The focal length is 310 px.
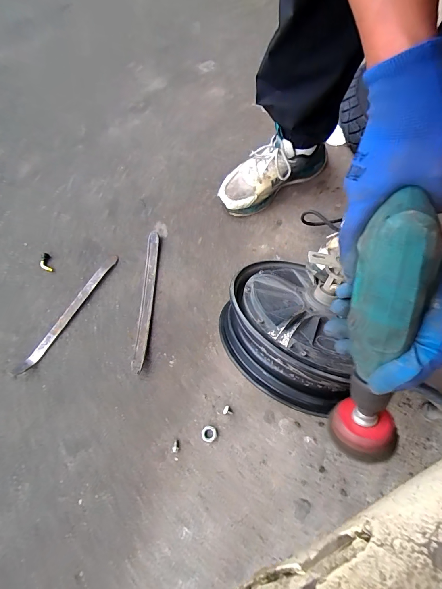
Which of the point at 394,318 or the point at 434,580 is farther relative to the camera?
the point at 394,318

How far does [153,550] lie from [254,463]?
7.47 inches

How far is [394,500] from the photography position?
0.231m

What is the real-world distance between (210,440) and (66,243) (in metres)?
0.477

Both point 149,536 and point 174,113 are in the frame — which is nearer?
point 149,536

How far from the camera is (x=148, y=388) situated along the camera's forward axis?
0.545 metres

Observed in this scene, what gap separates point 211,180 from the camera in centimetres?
69.8

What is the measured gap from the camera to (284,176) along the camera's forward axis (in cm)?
61.0

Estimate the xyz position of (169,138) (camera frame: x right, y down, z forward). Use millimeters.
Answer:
(-122, -367, 735)

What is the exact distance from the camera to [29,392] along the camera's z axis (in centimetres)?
53.9

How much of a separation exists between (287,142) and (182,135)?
0.931 ft

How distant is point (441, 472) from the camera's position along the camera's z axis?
0.234 meters

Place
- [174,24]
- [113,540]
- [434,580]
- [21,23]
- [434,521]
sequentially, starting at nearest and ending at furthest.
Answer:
[434,580] < [434,521] < [113,540] < [174,24] < [21,23]

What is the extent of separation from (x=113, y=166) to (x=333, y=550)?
74.9 centimetres

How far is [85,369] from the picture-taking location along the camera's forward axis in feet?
1.822

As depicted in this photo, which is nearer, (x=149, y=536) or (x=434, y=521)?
(x=434, y=521)

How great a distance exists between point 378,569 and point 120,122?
874 mm

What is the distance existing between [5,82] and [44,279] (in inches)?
28.90

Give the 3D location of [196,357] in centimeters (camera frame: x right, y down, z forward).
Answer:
(-4.4, 11.5, 56.7)

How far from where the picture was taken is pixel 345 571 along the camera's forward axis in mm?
187

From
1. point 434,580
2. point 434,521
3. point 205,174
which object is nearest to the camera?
point 434,580

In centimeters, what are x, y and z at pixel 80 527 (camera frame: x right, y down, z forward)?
(-20.8, 34.8, 46.6)

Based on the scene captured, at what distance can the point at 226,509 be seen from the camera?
0.477 m
